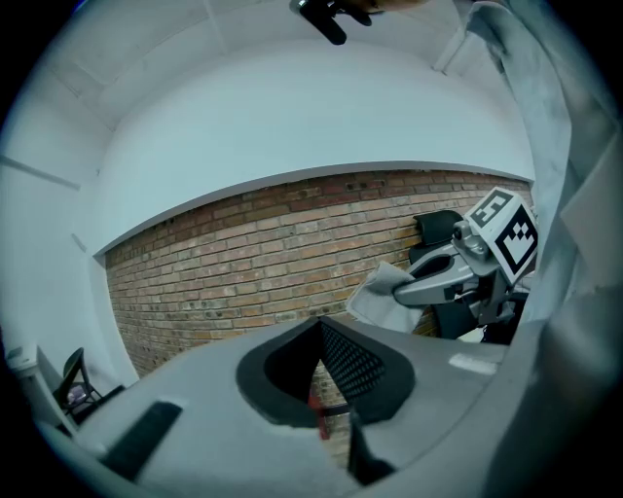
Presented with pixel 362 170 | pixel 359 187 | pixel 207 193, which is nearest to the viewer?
pixel 207 193

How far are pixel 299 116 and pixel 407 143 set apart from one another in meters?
0.564

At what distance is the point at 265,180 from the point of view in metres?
0.597

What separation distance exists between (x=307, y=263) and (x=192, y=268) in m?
0.654

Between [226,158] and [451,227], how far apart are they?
3.794 ft

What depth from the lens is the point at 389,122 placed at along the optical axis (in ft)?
1.935

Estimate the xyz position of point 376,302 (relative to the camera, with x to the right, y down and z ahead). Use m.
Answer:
(0.087, 0.079, 0.191)

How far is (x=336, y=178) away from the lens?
2.380ft

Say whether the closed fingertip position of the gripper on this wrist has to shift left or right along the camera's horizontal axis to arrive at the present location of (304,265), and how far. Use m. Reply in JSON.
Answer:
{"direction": "left", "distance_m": 0.059}

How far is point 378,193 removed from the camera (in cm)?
72.8

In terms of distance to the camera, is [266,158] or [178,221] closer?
[266,158]

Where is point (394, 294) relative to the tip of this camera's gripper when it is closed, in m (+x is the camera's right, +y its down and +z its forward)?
(0.104, 0.013, 0.076)

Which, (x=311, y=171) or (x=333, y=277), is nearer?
(x=311, y=171)

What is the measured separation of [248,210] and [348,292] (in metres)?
0.650

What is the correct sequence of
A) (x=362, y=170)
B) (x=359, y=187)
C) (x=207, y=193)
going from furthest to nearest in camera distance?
(x=359, y=187)
(x=362, y=170)
(x=207, y=193)

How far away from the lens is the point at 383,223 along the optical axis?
0.720 metres

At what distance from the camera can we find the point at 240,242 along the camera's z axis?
697 mm

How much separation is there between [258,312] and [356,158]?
87.0 cm

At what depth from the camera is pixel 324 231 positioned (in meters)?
0.710

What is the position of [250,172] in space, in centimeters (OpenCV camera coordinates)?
(-27.8, -32.5, 56.8)

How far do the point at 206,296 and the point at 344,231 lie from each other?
811 mm

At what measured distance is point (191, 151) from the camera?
56.9 centimetres

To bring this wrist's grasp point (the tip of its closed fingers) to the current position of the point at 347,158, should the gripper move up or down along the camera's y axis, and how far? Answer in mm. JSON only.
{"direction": "up", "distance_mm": 444}

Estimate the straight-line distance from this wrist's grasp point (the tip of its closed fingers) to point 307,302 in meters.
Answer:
0.617

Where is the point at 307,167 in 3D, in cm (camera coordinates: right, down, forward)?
(-3.2, -33.5, 57.2)

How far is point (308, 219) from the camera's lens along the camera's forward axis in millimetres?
712

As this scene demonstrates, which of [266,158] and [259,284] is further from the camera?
[259,284]
